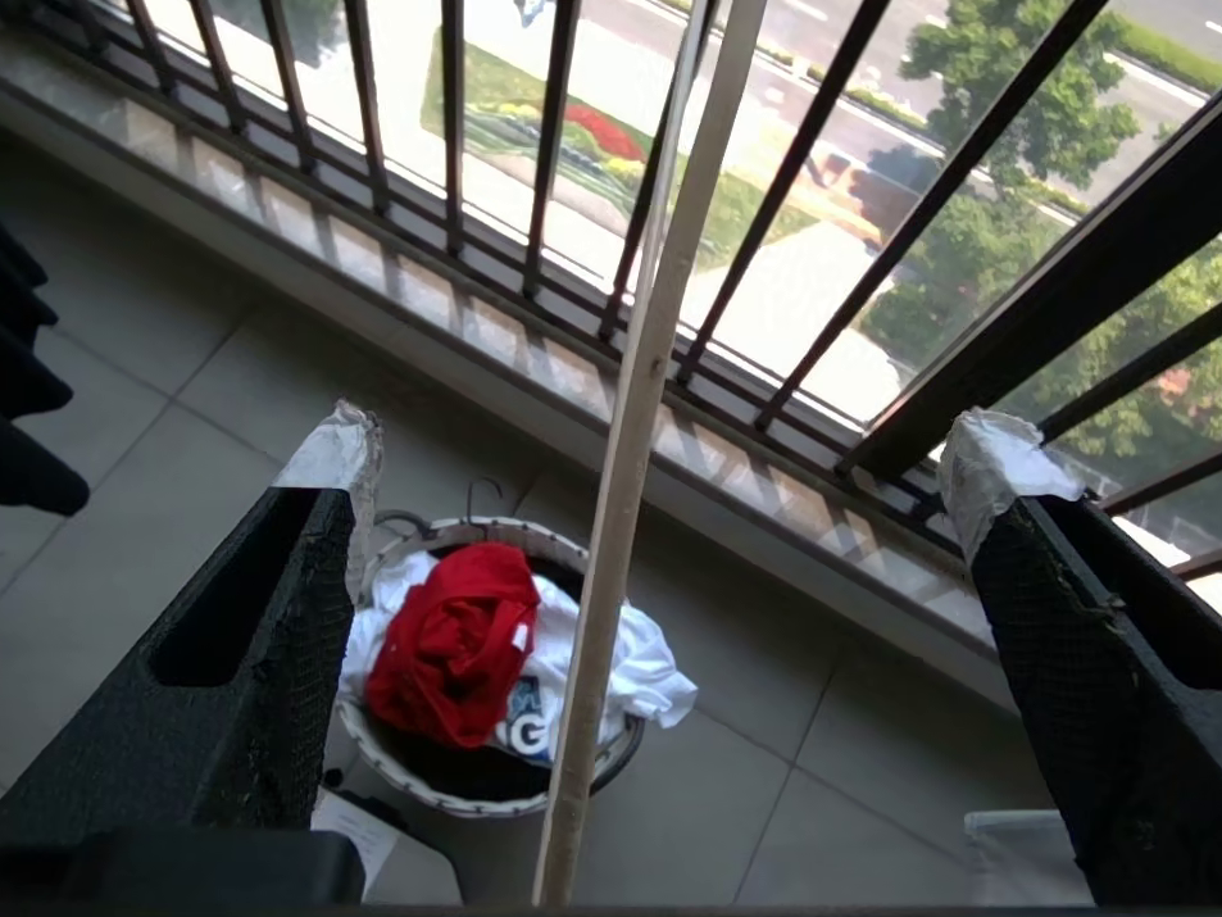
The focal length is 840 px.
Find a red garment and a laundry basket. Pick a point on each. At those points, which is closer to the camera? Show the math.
Red garment: at (455, 649), depth ≈ 87.7 cm
Laundry basket: at (558, 559), depth ≈ 105.3 cm
Compare the depths: 87.7 < 105.3
Closer: red garment
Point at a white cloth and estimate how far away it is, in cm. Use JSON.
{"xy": [649, 688], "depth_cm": 93.3}
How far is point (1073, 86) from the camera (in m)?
0.624
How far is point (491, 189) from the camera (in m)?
1.112
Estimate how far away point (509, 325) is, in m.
1.192
